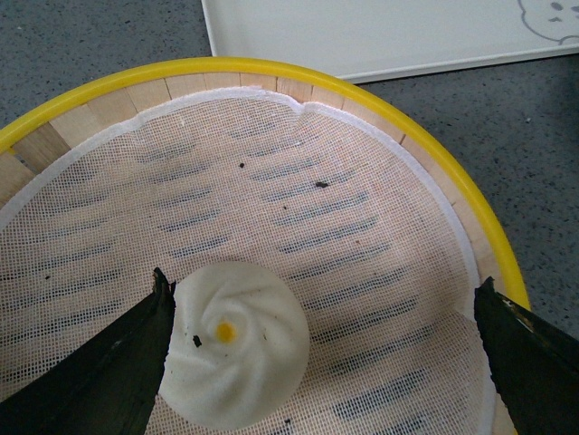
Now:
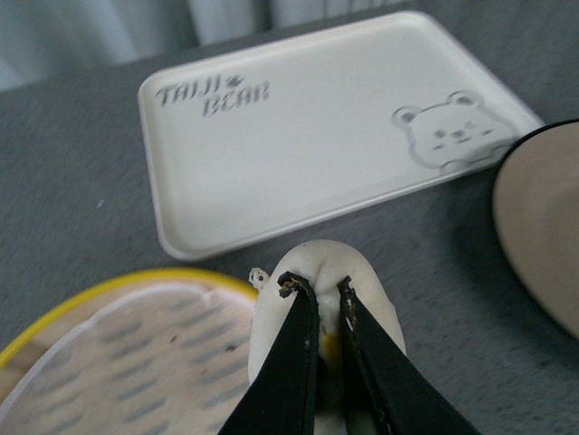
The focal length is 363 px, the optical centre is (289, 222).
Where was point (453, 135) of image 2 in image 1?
[573, 9]
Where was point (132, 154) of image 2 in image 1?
out of view
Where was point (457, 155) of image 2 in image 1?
[577, 31]
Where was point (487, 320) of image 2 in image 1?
out of view
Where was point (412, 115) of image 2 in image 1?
out of view
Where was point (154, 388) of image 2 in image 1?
[216, 219]
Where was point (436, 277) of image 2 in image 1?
[553, 156]
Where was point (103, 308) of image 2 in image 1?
[152, 107]
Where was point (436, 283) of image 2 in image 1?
[553, 162]
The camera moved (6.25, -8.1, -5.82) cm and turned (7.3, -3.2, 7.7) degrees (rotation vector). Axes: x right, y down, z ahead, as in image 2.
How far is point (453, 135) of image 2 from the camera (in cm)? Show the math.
In image 1: (573, 9)
Lens distortion: small
Without the rotation = (573, 9) rotated by (-7.3, 3.2, -7.7) degrees = (557, 24)
Disparity in y = 24 - 135 = -111 px
Pixels from centre = 24 - 222 = -198 px
Depth = (focal length * move down - pixels from centre * move ahead) / disparity = (363 * (-8.1) - (-198) * (-5.82)) / (-111) = (-2940.3 - 1152.36) / (-111) = -4092.66 / (-111) = 36.9 cm
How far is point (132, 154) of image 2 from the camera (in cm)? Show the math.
In image 1: out of view, so can't triangulate
Depth by eye ≈ 37.7 cm
